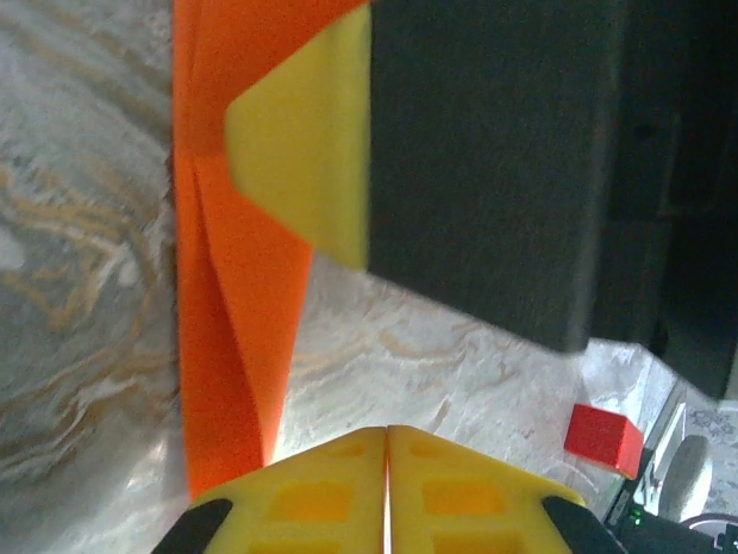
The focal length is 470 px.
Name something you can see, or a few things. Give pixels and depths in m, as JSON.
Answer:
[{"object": "red block", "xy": [604, 439], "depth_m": 0.268}]

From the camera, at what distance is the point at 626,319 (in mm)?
71

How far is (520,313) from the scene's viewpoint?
2.55 inches

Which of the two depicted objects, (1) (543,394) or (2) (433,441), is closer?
(2) (433,441)

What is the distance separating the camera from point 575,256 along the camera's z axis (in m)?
0.061

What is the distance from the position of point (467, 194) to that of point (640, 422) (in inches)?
18.09

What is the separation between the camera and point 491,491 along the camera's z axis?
0.220 feet

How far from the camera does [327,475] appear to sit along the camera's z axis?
70 millimetres

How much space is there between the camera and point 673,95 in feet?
0.208

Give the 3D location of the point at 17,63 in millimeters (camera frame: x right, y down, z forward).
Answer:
(-55, -33, 74)

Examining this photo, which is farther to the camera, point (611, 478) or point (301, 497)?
point (611, 478)

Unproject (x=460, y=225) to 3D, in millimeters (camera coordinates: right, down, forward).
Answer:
(12, -7, 63)

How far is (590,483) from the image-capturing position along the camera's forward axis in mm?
327

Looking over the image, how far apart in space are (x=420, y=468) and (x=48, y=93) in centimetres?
8.5

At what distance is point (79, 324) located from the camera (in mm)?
84

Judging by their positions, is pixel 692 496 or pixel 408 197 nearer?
pixel 408 197

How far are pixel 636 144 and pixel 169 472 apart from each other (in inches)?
4.15

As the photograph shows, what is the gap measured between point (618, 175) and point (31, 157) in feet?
0.300
